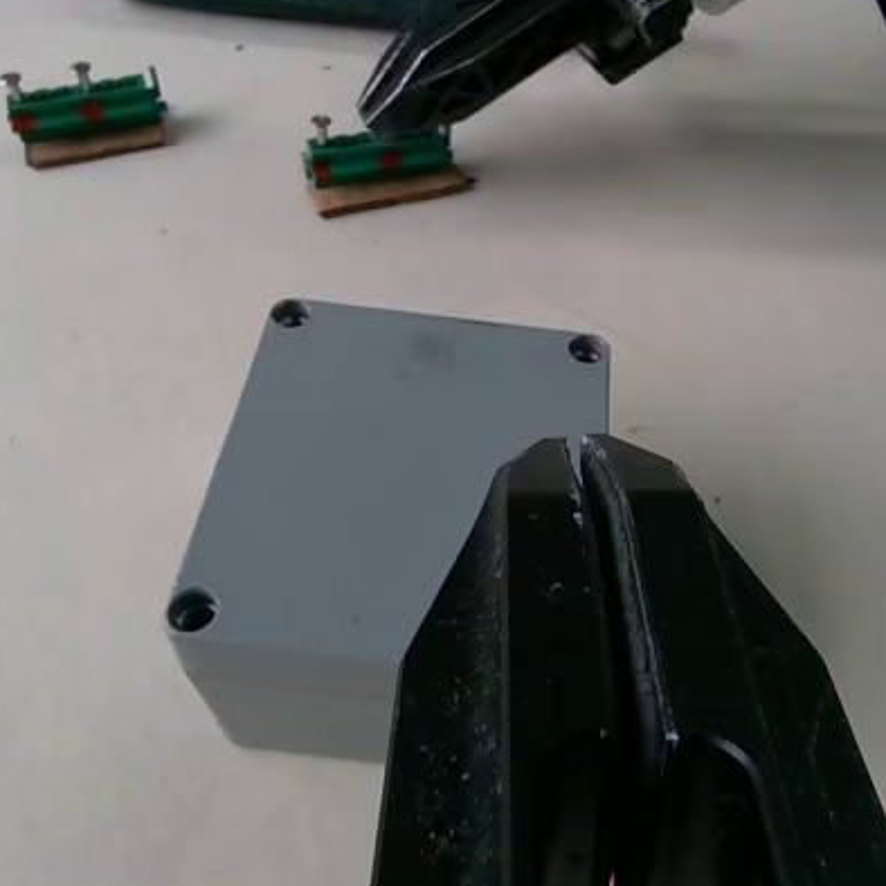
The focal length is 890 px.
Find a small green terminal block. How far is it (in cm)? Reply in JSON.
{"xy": [336, 160], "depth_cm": 26.9}
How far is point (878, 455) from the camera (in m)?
0.23
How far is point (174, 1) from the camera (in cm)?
33.0
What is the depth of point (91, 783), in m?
0.17
